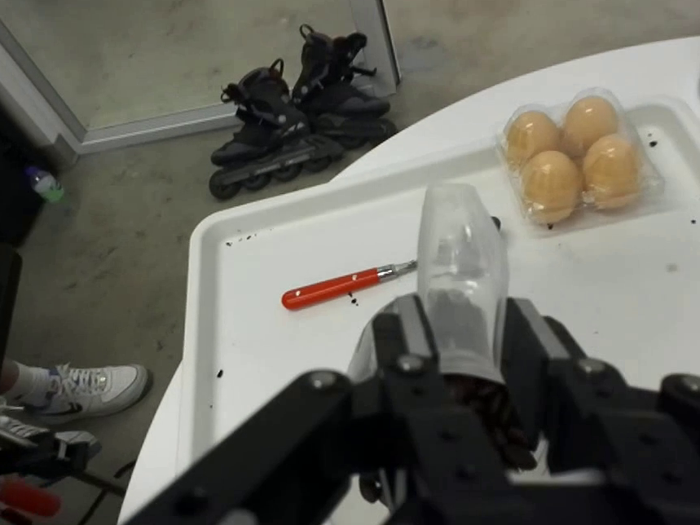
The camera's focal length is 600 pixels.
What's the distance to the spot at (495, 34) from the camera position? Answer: 75.7in
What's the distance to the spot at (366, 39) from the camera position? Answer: 68.5in
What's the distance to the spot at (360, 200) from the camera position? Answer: 22.1in
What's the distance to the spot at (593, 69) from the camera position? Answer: 23.1in
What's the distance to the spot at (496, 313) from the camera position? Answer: 6.6in
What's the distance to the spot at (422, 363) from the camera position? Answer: 5.1in
